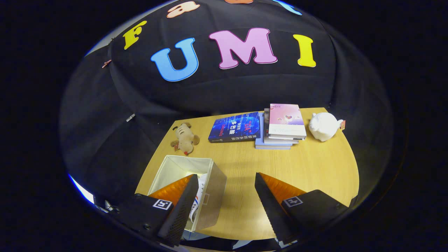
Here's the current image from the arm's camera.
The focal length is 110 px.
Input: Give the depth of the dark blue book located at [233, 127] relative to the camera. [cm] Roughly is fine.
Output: 59 cm.
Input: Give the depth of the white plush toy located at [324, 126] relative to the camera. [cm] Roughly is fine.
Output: 38 cm.
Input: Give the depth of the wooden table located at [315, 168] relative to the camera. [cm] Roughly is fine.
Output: 35 cm.
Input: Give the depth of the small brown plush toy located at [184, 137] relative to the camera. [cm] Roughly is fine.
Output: 62 cm.
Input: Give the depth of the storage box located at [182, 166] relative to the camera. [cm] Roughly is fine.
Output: 43 cm.
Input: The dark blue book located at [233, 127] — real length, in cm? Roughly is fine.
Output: 27 cm.
